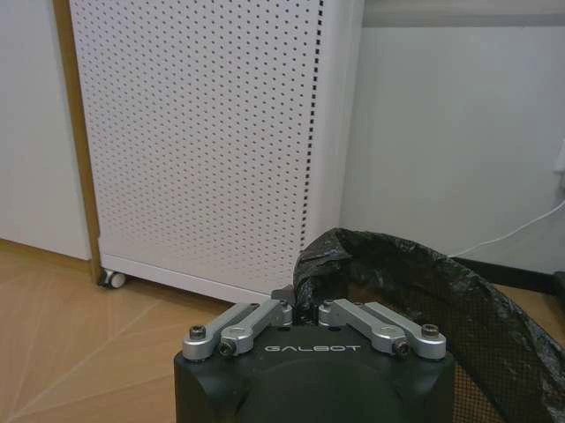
(1) Estimate the distance between the camera and pixel column 318, row 224. In meters, please. No need to be exact. Just the number.
Solution: 0.68
(2) Estimate the distance between the camera and pixel column 516, row 224. In meters, please. No need to be exact. Just the number.
Solution: 0.97
(3) Estimate the distance between the camera and pixel column 188, row 279. In meters, please. No need to be exact. Just the number.
Solution: 0.80
